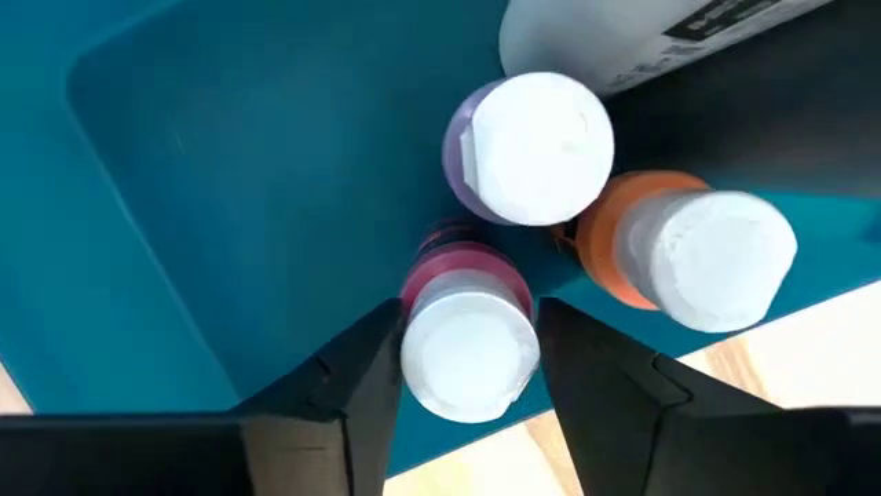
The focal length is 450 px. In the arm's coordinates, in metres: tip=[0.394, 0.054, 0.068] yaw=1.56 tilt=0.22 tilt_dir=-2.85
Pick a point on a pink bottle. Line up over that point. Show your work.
Pink bottle: pixel (461, 269)
Going straight down, the gripper lands at: (480, 321)
Offset right in the picture ≈ -0.005 m
Offset up in the picture ≈ 0.014 m
Picture right, in the arm's axes = (cos(yaw), sin(yaw)) = (cos(1.56), sin(1.56)) = (0.011, 1.000)
Picture up, in the arm's axes = (-sin(yaw), cos(yaw)) = (-1.000, 0.011)
Move = offset right · picture right + offset up · picture up = -0.005 · (0.011, 1.000) + 0.014 · (-1.000, 0.011) = (-0.014, -0.005) m
Target = tip + move = (0.394, 0.054) + (-0.014, -0.005) = (0.380, 0.049) m
Distance to move = √((-0.014)² + (-0.005)²) = 0.015 m
Lined up before the move (within 0.02 m)? 0.015 < 0.02, so yes
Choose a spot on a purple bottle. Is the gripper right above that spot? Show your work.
Purple bottle: pixel (530, 143)
Going straight down, the gripper lands at: (480, 321)
Offset right in the picture ≈ 0.007 m
Offset up in the picture ≈ 0.040 m
Picture right, in the arm's axes = (cos(yaw), sin(yaw)) = (cos(1.56), sin(1.56)) = (0.011, 1.000)
Picture up, in the arm's axes = (-sin(yaw), cos(yaw)) = (-1.000, 0.011)
Move = offset right · picture right + offset up · picture up = 0.007 · (0.011, 1.000) + 0.040 · (-1.000, 0.011) = (-0.040, 0.007) m
Target = tip + move = (0.394, 0.054) + (-0.040, 0.007) = (0.354, 0.061) m
Distance to move = √((-0.040)² + 0.007²) = 0.041 m
Lined up (within 0.02 m)? 0.041 ≥ 0.02, so no
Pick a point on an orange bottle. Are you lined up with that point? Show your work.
Orange bottle: pixel (709, 262)
Going straight down, the gripper lands at: (480, 321)
Offset right in the picture ≈ 0.039 m
Offset up in the picture ≈ 0.019 m
Picture right, in the arm's axes = (cos(yaw), sin(yaw)) = (cos(1.56), sin(1.56)) = (0.011, 1.000)
Picture up, in the arm's axes = (-sin(yaw), cos(yaw)) = (-1.000, 0.011)
Move = offset right · picture right + offset up · picture up = 0.039 · (0.011, 1.000) + 0.019 · (-1.000, 0.011) = (-0.019, 0.039) m
Target = tip + move = (0.394, 0.054) + (-0.019, 0.039) = (0.375, 0.093) m
Distance to move = √((-0.019)² + 0.039²) = 0.043 m
Lined up (within 0.02 m)? 0.043 ≥ 0.02, so no
